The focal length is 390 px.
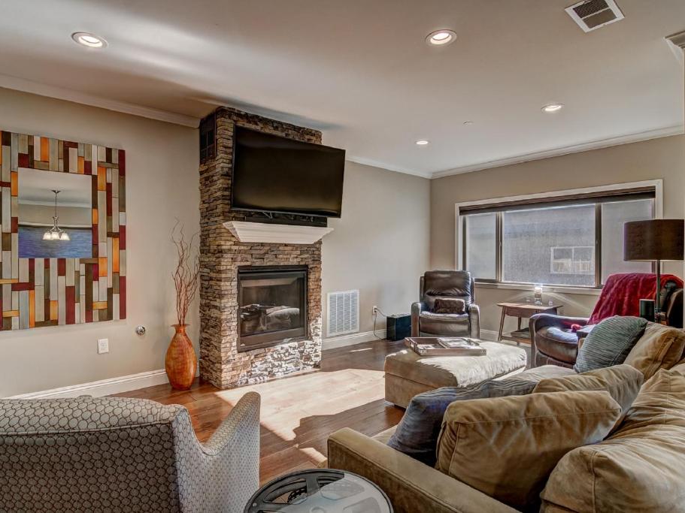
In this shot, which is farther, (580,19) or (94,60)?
(94,60)

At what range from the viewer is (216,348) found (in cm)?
352

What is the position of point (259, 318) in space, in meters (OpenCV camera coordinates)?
(-0.81, 0.61, 3.81)

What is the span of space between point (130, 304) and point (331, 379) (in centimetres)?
192

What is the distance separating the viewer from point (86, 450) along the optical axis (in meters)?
0.86

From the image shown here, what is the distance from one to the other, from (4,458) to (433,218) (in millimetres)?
5881

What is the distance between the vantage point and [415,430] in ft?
4.02

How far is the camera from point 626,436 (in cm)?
100

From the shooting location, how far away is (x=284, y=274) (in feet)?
12.9

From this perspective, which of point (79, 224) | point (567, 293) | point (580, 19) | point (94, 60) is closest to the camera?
point (580, 19)

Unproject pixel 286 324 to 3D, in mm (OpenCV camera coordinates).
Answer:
(-576, 688, 3985)

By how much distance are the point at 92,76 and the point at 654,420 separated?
141 inches

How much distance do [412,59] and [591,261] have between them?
352 cm

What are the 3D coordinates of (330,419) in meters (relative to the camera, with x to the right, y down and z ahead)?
(-0.09, 1.17, 2.81)

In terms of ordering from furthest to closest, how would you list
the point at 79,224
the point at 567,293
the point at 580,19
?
the point at 567,293 > the point at 79,224 > the point at 580,19

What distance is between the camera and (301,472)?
3.69ft

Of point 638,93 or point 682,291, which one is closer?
point 682,291

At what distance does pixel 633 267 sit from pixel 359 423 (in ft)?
12.0

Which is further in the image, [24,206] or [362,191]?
[362,191]

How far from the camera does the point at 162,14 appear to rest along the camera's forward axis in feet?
6.84

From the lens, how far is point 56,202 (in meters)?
3.02

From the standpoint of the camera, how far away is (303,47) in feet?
8.00

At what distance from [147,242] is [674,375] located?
3.62m
